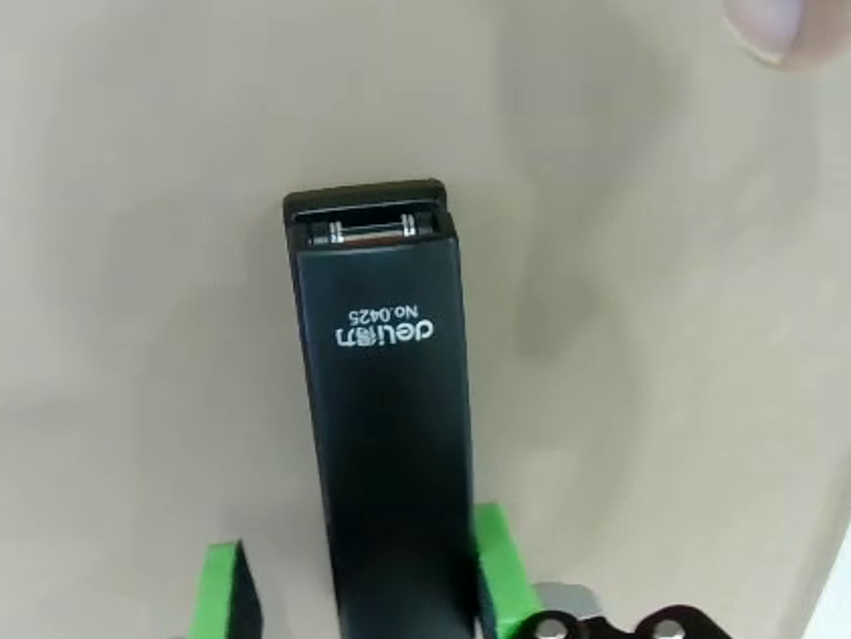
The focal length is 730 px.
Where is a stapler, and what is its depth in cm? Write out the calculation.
Position in the image: (381, 484)
Opposite edges: (320, 473), (472, 452)
Apparent size = sqrt((472 - 320)**2 + (473 - 452)**2) = 153 px
Real size ~ 2.7 cm
Distance = focal length * real size / apparent size = 730 * 2.7 / 153 = 12.9 cm
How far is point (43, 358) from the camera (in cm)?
16.2
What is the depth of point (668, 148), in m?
0.144
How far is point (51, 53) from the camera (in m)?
0.130
